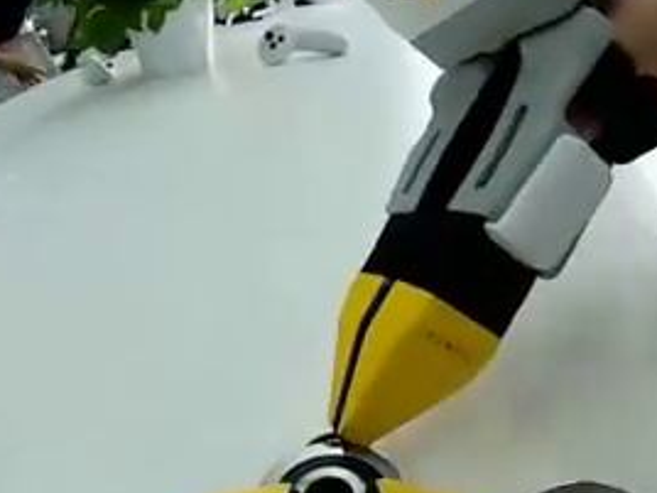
the spot at column 91, row 312 / the spot at column 469, row 361 distance (cm): 19.6
depth to the spot at column 77, row 209 (cm): 36.7
depth to the spot at column 3, row 251 (cm): 32.7
distant one of the spot at column 221, row 275, the spot at column 72, row 219: spot at column 72, row 219
the spot at column 469, row 361 observed depth (cm): 13.5
